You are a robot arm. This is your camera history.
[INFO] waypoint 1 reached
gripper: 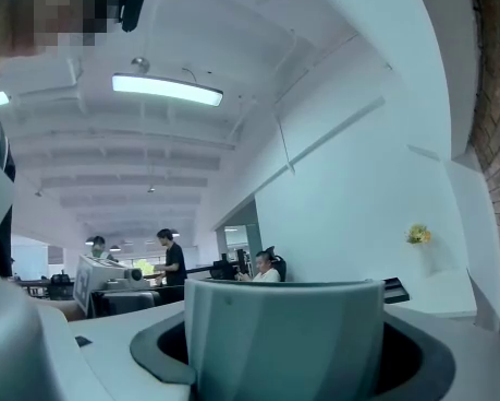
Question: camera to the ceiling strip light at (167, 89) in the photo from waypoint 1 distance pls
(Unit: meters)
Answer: about 1.57 meters

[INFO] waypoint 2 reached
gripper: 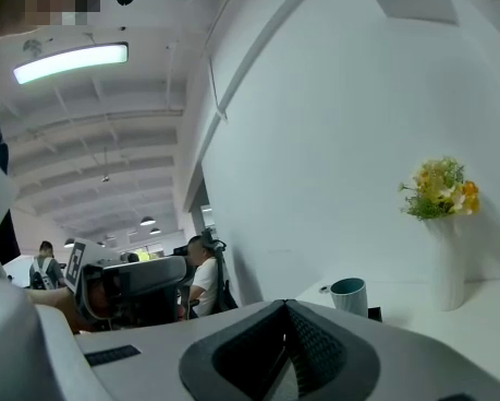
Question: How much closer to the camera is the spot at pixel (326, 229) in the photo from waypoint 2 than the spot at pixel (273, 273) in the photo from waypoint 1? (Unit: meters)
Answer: 1.06 meters

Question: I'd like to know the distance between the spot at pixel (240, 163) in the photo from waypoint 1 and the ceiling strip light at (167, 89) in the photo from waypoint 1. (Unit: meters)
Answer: about 1.79 meters

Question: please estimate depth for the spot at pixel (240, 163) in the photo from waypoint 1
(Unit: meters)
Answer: about 3.14 meters

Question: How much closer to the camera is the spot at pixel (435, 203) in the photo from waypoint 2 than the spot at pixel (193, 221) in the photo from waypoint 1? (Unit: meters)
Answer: 5.58 meters

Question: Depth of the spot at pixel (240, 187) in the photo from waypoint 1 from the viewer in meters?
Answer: about 3.13 meters

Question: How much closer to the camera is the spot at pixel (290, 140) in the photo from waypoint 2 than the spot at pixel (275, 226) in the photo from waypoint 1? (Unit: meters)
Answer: 1.47 meters

